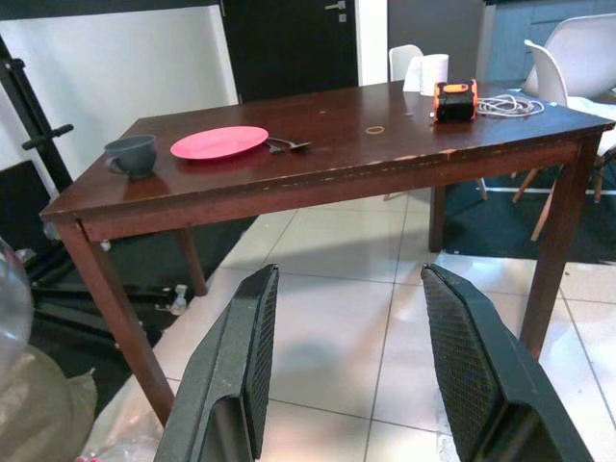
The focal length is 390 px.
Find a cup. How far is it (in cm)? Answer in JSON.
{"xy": [133, 153], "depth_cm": 70.3}
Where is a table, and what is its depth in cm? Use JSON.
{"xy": [385, 159], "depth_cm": 66.3}
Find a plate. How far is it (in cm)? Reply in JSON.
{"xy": [218, 143], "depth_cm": 86.2}
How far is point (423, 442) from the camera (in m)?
0.914
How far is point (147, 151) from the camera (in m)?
0.720
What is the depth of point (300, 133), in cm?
87.5
